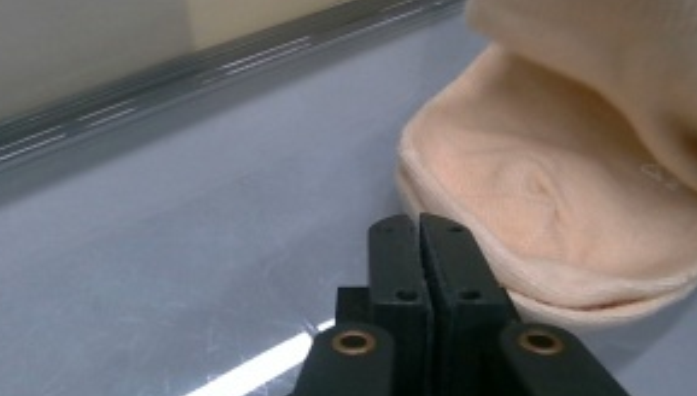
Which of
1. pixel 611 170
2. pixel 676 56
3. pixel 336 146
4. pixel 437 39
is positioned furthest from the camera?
pixel 437 39

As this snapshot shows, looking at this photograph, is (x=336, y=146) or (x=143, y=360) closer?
(x=143, y=360)

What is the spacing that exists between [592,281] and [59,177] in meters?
0.129

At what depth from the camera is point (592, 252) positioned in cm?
9.9

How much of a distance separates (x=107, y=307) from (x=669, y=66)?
12.5 centimetres

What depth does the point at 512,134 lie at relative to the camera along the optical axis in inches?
4.67

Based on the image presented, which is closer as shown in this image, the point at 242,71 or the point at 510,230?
the point at 510,230

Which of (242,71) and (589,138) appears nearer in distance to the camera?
(589,138)

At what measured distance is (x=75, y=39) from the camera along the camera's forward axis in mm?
134

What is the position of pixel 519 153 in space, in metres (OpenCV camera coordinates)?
(0.038, -0.010, 0.115)

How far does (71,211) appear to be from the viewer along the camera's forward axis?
133 millimetres

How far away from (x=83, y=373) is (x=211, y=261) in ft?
0.119

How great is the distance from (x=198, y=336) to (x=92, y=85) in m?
0.078

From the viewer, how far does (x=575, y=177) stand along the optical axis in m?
0.110

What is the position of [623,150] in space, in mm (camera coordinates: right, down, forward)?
(60, -10, 114)

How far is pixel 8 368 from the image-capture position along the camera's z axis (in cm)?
11.1

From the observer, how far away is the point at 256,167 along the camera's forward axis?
144mm

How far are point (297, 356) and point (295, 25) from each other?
0.106m

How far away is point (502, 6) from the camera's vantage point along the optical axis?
0.111 m

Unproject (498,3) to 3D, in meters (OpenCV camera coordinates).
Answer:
(0.031, -0.040, 0.111)

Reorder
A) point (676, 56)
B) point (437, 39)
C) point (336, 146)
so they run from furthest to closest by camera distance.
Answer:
1. point (437, 39)
2. point (336, 146)
3. point (676, 56)

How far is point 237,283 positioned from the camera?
12.5 centimetres

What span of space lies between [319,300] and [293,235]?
0.019 m
